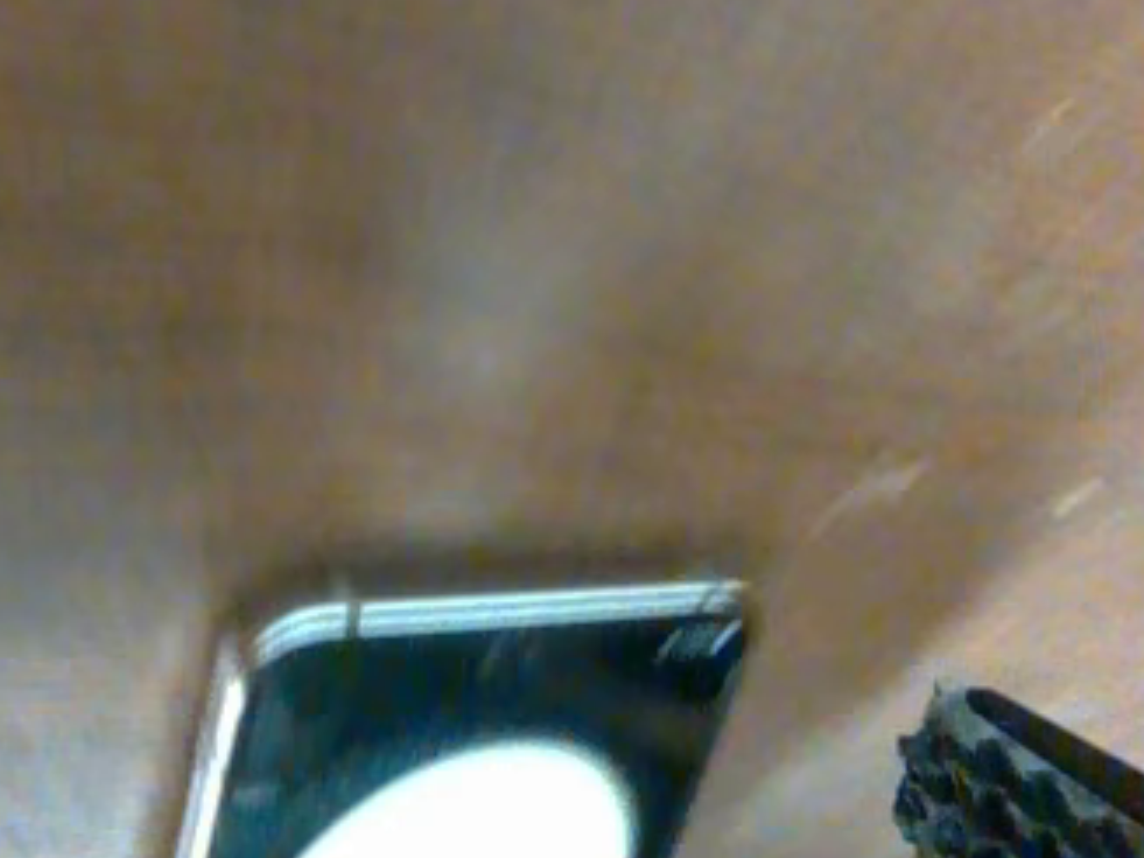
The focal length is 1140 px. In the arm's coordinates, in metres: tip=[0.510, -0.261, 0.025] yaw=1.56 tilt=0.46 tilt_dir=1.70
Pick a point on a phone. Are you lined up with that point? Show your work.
Phone: at (400, 688)
Going straight down, the gripper lands at: (276, 562)
Offset right in the picture: about 0.011 m
Offset up in the picture: about -0.015 m
Picture right, in the arm's axes = (cos(yaw), sin(yaw)) = (cos(1.56), sin(1.56)) = (0.011, 1.000)
Picture up, in the arm's axes = (-sin(yaw), cos(yaw)) = (-1.000, 0.011)
Move = offset right * picture right + offset up * picture up = 0.011 * (0.011, 1.000) + (-0.015) * (-1.000, 0.011) = (0.015, 0.011) m
Goal = tip + move = (0.510, -0.261) + (0.015, 0.011) = (0.525, -0.250) m
Length of the move = sqrt(0.015^2 + 0.011^2) = 0.019 m
Lined up (within 0.02 m)? 0.019 < 0.02, so yes
